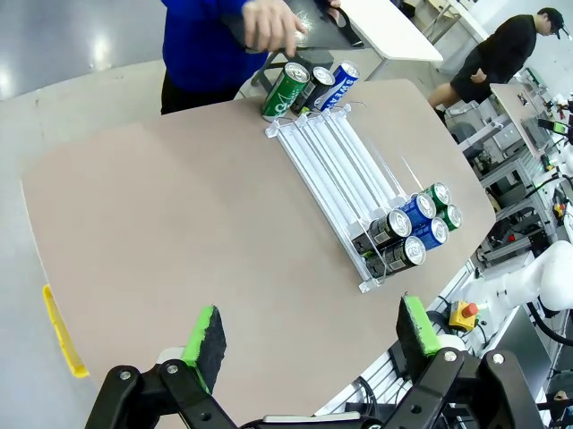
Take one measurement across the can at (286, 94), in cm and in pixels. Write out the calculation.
Physical span ≈ 5.0 cm
Opposite edges: (273, 86), (295, 99)
Span in pixels = sqrt((295 - 273)^2 + (99 - 86)^2) = 26 px
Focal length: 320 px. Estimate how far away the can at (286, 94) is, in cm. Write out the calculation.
Distance = focal length * physical span / span in pixels = 320 * 5.0 / 26 = 61.5 cm
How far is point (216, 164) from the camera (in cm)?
57.3
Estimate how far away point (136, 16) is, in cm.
179.8
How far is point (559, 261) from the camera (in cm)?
66.2
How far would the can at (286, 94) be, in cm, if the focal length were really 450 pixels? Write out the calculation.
Distance = focal length * physical span / span in pixels = 450 * 5.0 / 26 = 86.5 cm
